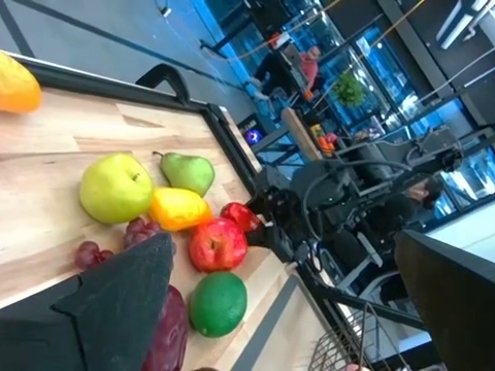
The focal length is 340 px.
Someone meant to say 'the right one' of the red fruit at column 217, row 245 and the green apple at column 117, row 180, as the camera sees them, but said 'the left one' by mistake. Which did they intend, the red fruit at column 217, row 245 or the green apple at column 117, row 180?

the red fruit

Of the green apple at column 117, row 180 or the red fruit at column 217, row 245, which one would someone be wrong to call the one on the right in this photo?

the green apple

